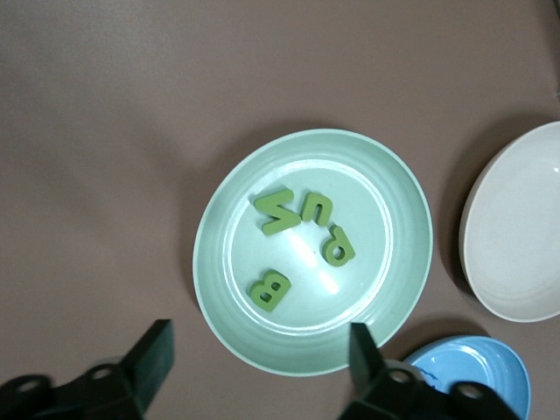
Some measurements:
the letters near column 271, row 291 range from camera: 272 millimeters.
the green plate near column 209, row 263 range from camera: 249 millimeters.
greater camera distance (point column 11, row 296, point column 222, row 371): Point column 222, row 371.
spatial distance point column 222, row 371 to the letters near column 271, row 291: 82 millimeters.
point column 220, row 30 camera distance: 238 millimeters.
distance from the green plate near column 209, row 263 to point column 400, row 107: 203 millimeters.
